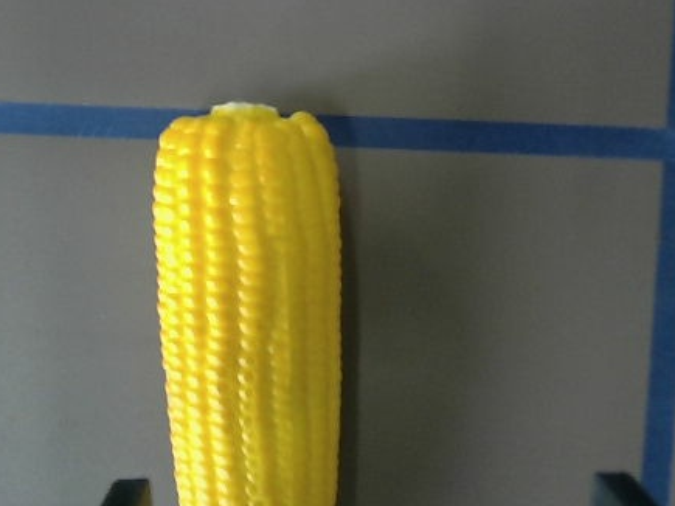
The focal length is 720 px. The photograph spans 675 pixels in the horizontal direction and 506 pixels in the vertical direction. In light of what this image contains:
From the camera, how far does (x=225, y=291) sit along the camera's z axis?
18.5cm

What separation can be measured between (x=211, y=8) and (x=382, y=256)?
0.094 meters

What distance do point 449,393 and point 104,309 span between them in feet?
0.377

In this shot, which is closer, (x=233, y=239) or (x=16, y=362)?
(x=233, y=239)

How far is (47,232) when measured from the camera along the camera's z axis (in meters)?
0.226

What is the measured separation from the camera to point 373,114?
0.223 meters

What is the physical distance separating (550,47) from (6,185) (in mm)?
176

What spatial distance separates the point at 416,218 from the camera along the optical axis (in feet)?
0.748

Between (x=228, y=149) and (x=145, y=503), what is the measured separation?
0.087 metres

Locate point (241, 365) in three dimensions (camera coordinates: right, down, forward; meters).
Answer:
(-0.025, 0.029, 0.188)

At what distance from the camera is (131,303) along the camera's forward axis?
230mm

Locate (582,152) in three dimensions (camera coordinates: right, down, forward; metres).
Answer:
(0.076, -0.031, 0.226)

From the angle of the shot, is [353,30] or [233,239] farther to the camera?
[353,30]

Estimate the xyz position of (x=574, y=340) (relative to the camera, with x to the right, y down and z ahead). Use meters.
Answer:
(0.076, 0.028, 0.234)

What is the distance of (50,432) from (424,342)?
126mm

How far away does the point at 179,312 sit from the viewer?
0.192 meters

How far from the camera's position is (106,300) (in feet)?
0.754

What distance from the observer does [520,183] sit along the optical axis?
8.93 inches

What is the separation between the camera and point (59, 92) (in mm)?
221

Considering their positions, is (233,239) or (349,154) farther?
(349,154)

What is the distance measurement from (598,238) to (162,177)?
13.6 cm
